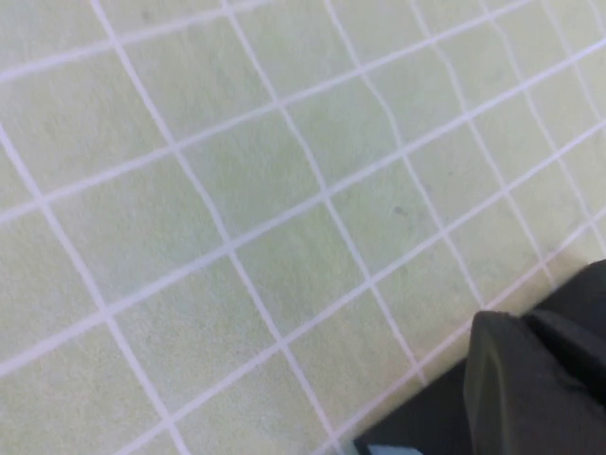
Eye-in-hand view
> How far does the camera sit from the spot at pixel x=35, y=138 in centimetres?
18.1 cm from the camera.
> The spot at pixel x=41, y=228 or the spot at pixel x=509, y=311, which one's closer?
I'd say the spot at pixel x=41, y=228.
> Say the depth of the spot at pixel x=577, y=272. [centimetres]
It's roughly 28.4 cm from the lens.
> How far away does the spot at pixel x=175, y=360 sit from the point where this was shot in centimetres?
It's roughly 18.7 cm from the lens.
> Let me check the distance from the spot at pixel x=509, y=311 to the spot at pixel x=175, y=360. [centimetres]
roughly 15.3 cm
